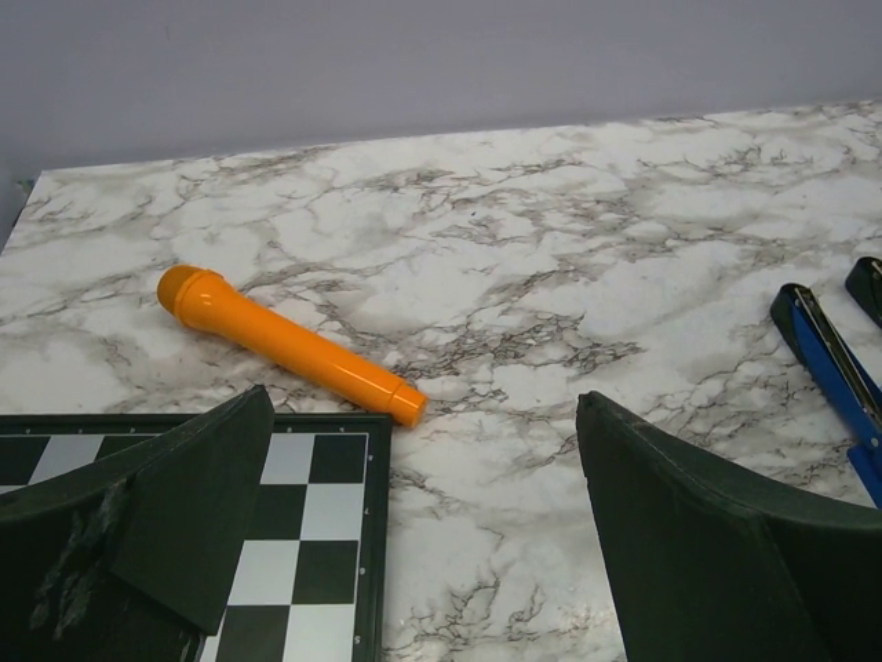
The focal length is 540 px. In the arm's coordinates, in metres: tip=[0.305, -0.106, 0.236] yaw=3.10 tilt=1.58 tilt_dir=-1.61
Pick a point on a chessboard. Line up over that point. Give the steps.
Chessboard: at (305, 600)
Where the gripper would land: (428, 609)
Gap right in the image ≈ -0.068 m
Gap up in the image ≈ -0.001 m
Image right, in the arm's axes = (cos(yaw), sin(yaw)) = (cos(3.10), sin(3.10)) = (-0.999, 0.042)
Image up, in the arm's axes = (-sin(yaw), cos(yaw)) = (-0.042, -0.999)
Move = gap right * image right + gap up * image up = -0.068 * (-0.999, 0.042) + (-0.001) * (-0.042, -0.999) = (0.068, -0.002) m
New position = tip + move = (0.305, -0.106) + (0.068, -0.002) = (0.373, -0.108) m
Length of the move = sqrt(0.068^2 + (-0.002)^2) = 0.068 m
Lined up already (within 0.02 m)? 0.068 >= 0.02, so no
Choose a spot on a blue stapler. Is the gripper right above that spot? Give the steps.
Blue stapler: at (804, 324)
Where the gripper would land: (428, 609)
Gap right in the image ≈ 0.289 m
Gap up in the image ≈ 0.194 m
Image right, in the arm's axes = (cos(yaw), sin(yaw)) = (cos(3.10), sin(3.10)) = (-0.999, 0.042)
Image up, in the arm's axes = (-sin(yaw), cos(yaw)) = (-0.042, -0.999)
Move = gap right * image right + gap up * image up = 0.289 * (-0.999, 0.042) + 0.194 * (-0.042, -0.999) = (-0.297, -0.182) m
New position = tip + move = (0.305, -0.106) + (-0.297, -0.182) = (0.008, -0.288) m
Length of the move = sqrt((-0.297)^2 + (-0.182)^2) = 0.348 m
Lined up (within 0.02 m)? 0.348 >= 0.02, so no
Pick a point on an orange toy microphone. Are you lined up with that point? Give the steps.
Orange toy microphone: at (197, 295)
Where the gripper would land: (428, 609)
Gap right in the image ≈ -0.179 m
Gap up in the image ≈ 0.206 m
Image right, in the arm's axes = (cos(yaw), sin(yaw)) = (cos(3.10), sin(3.10)) = (-0.999, 0.042)
Image up, in the arm's axes = (-sin(yaw), cos(yaw)) = (-0.042, -0.999)
Move = gap right * image right + gap up * image up = -0.179 * (-0.999, 0.042) + 0.206 * (-0.042, -0.999) = (0.170, -0.213) m
New position = tip + move = (0.305, -0.106) + (0.170, -0.213) = (0.475, -0.319) m
Length of the move = sqrt(0.170^2 + (-0.213)^2) = 0.273 m
Lined up (within 0.02 m)? 0.273 >= 0.02, so no
